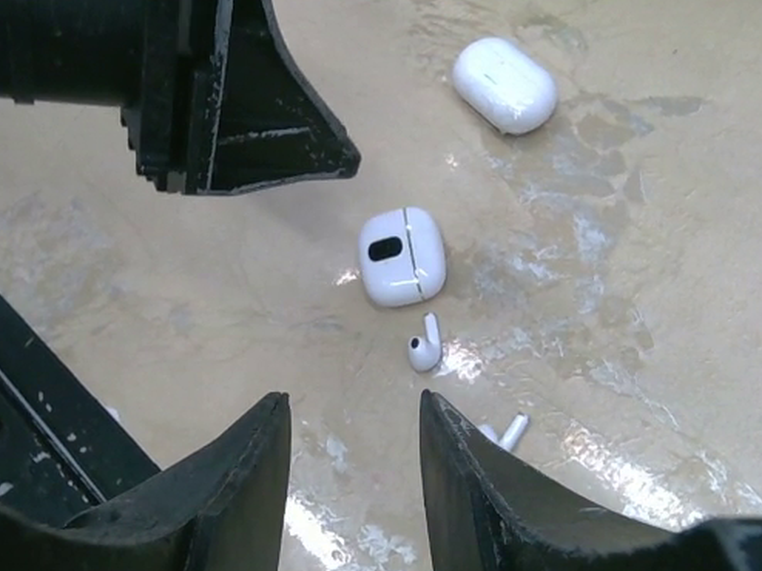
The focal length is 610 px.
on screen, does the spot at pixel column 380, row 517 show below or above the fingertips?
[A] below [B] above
A

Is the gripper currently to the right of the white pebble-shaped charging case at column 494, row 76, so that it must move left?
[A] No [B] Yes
A

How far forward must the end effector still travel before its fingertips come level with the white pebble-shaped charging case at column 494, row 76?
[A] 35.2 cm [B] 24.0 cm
B

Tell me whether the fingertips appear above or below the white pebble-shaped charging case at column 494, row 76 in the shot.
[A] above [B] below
B

